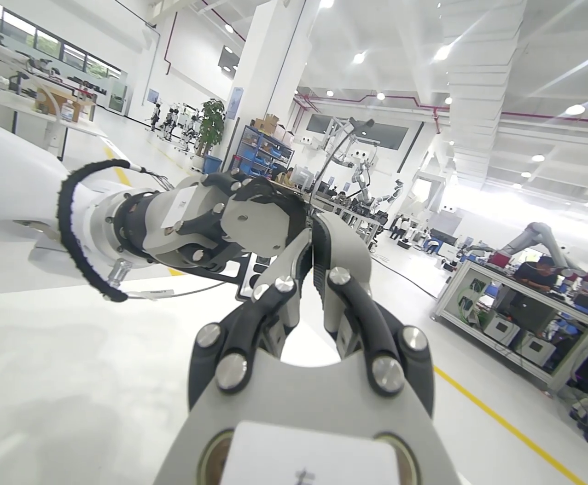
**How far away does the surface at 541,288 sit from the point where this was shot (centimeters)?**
227.1 centimeters

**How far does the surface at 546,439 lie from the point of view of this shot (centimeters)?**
149.9 centimeters

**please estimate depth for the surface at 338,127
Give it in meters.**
4.097 meters

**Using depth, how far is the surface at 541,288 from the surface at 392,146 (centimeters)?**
534.7 centimeters

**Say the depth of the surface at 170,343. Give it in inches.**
15.6 inches

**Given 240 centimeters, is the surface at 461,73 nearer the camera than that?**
no

